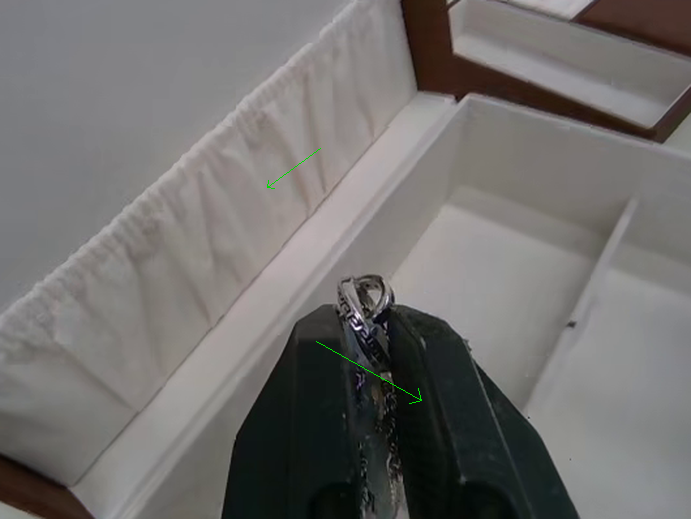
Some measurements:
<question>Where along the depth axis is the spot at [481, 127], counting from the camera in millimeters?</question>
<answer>around 239 millimetres</answer>
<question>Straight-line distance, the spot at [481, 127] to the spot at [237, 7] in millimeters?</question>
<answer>around 129 millimetres</answer>
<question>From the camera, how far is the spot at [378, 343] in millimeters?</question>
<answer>around 90 millimetres</answer>
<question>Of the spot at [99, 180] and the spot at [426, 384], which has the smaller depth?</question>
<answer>the spot at [426, 384]</answer>
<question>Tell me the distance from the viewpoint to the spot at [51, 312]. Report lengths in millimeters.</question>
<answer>around 128 millimetres</answer>
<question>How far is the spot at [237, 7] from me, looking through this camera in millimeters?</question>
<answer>around 151 millimetres</answer>
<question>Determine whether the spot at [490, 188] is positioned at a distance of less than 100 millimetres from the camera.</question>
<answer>nope</answer>
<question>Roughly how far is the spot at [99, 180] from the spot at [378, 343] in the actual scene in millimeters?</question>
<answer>around 88 millimetres</answer>
